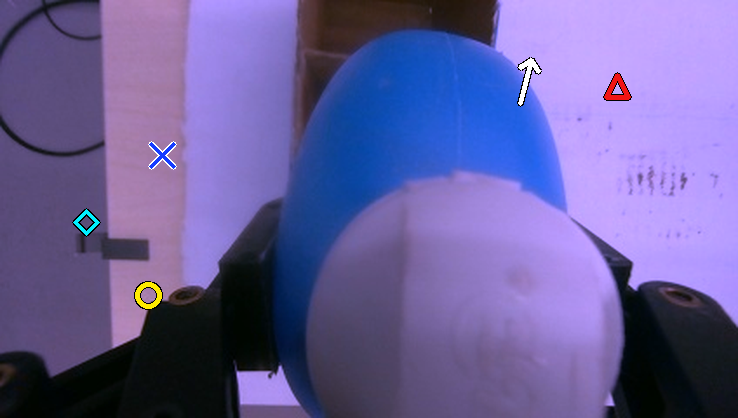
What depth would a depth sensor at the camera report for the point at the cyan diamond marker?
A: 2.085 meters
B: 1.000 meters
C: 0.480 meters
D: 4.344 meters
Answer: B
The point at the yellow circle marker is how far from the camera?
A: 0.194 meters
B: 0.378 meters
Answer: B
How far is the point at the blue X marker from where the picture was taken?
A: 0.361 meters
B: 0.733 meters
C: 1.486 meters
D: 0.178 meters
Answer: A
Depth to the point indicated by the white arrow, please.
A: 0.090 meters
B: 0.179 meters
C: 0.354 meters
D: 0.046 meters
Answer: C
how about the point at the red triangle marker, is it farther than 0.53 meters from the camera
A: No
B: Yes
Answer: A
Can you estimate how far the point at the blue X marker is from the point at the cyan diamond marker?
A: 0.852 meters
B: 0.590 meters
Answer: A
